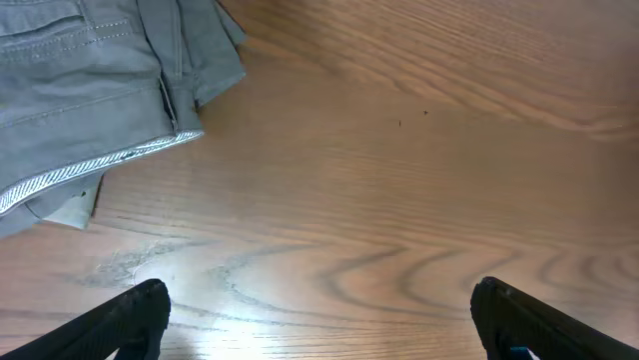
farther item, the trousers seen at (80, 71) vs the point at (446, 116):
point at (446, 116)
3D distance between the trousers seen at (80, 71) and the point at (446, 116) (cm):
36.7
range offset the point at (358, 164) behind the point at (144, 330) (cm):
27.9
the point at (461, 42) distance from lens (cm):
40.2
